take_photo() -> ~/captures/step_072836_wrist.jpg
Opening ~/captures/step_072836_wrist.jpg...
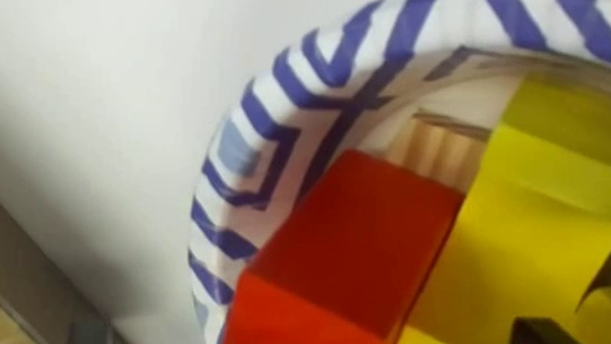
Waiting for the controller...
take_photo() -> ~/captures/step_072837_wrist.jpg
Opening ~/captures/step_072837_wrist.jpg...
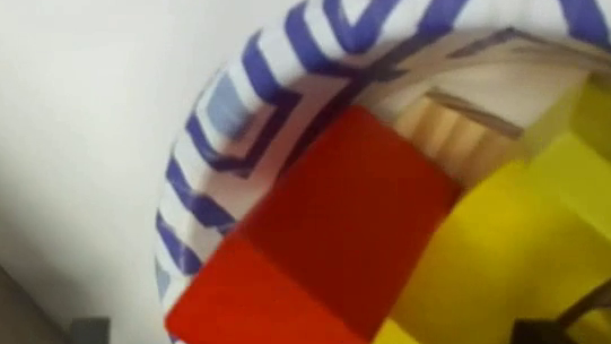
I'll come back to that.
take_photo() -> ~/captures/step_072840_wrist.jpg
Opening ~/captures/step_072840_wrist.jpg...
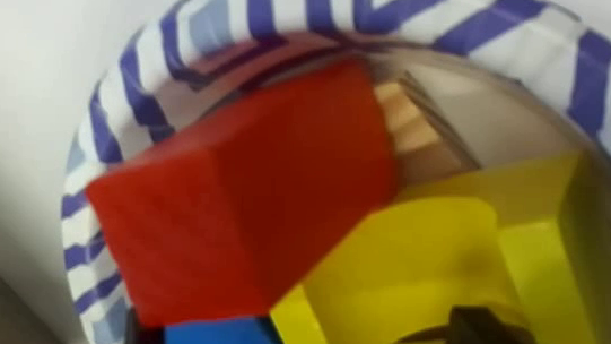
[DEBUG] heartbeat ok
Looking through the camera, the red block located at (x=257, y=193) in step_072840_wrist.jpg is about 0.133 m away.
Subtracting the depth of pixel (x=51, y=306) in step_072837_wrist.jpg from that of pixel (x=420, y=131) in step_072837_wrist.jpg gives -0.083 m.
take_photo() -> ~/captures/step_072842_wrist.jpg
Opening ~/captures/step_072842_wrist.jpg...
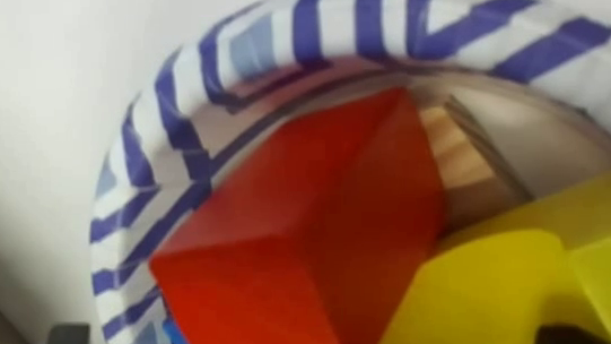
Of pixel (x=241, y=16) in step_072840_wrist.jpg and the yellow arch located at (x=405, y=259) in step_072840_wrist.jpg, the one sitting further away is the yellow arch located at (x=405, y=259) in step_072840_wrist.jpg.
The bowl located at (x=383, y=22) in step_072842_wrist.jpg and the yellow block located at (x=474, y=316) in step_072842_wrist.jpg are 0.062 m apart.
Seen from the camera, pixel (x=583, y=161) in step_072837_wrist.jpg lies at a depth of 0.149 m.
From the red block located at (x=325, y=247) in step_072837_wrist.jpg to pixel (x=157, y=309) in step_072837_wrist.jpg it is 0.110 m.
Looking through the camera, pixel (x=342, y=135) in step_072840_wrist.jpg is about 0.159 m away.
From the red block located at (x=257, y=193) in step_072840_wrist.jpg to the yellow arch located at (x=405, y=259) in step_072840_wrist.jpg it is 0.045 m.
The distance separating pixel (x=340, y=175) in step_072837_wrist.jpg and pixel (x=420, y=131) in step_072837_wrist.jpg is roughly 0.025 m.
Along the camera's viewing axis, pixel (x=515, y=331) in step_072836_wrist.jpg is 0.167 m out.
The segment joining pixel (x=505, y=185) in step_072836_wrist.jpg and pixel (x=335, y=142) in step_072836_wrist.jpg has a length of 0.041 m.
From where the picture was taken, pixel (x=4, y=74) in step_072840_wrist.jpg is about 0.232 m away.
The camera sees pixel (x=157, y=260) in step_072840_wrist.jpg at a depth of 0.135 m.
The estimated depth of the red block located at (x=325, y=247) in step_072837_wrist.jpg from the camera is 0.155 m.
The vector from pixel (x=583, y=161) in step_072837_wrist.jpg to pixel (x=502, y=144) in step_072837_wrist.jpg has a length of 0.033 m.
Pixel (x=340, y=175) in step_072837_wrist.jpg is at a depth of 0.170 m.
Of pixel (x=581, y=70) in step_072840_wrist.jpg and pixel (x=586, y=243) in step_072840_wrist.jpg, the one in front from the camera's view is pixel (x=581, y=70) in step_072840_wrist.jpg.
